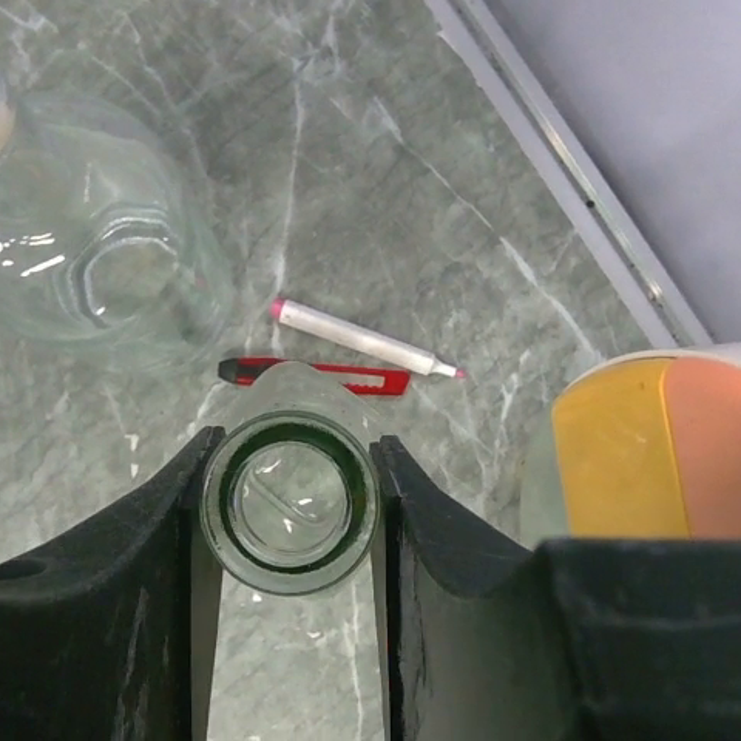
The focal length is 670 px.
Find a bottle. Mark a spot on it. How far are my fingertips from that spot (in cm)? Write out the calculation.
Where the fingertips would meet: pixel (304, 451), depth: about 14.9 cm
Bottle: pixel (292, 500), depth: about 11.6 cm
Ahead = object depth - fingertip depth = 11.6 - 14.9 = -3.3 cm
Right of the fingertips: about -0.1 cm
Down from the fingertips: about 0.4 cm
Straight-line distance = sqrt(ahead^2 + right^2 + down^2) = sqrt((-3.3)^2 + (-0.1)^2 + 0.4^2) = 3.3 cm
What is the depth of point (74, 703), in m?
0.062
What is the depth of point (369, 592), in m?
0.356
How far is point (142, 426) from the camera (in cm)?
36.5
